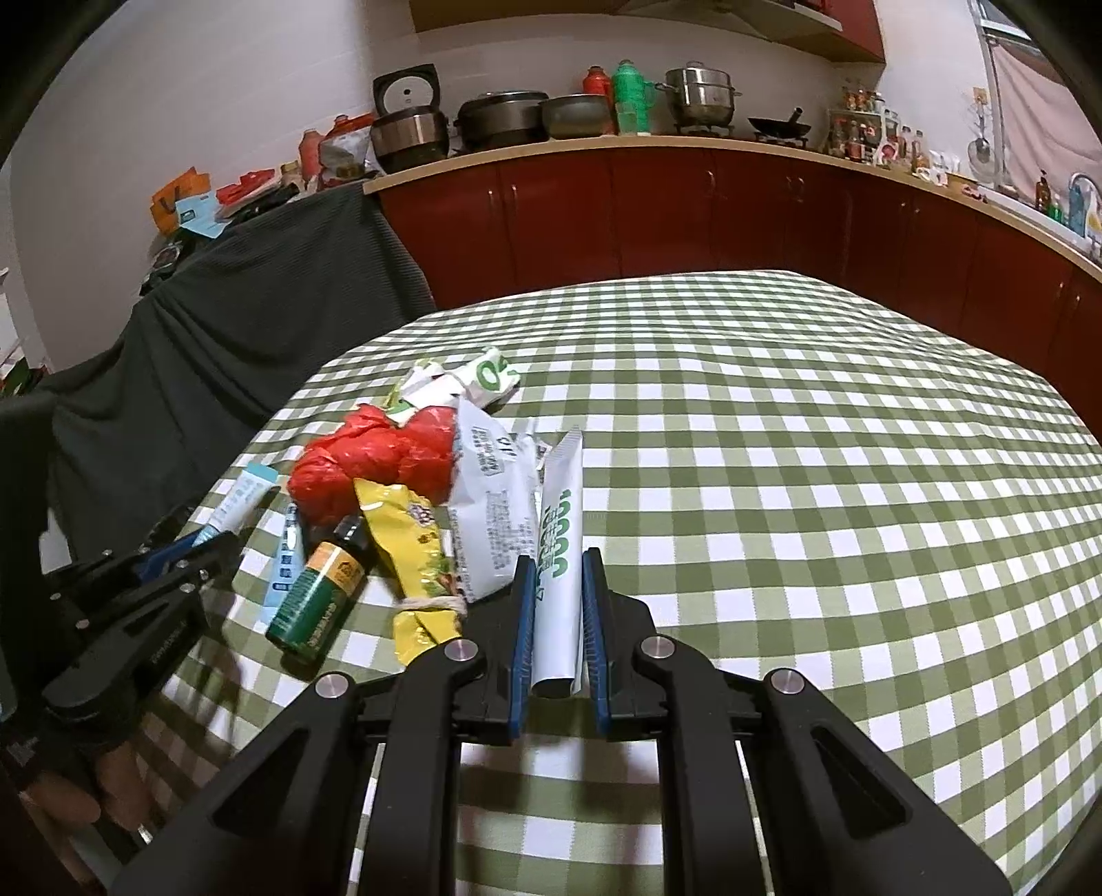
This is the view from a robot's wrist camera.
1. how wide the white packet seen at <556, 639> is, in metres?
Looks like 0.012 metres.
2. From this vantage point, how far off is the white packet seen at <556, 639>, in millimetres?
Roughly 96 millimetres from the viewpoint.
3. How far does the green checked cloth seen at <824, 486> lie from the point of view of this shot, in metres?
0.177 metres.
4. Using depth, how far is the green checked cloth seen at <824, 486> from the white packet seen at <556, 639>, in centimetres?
Somewhere around 15.7 centimetres.
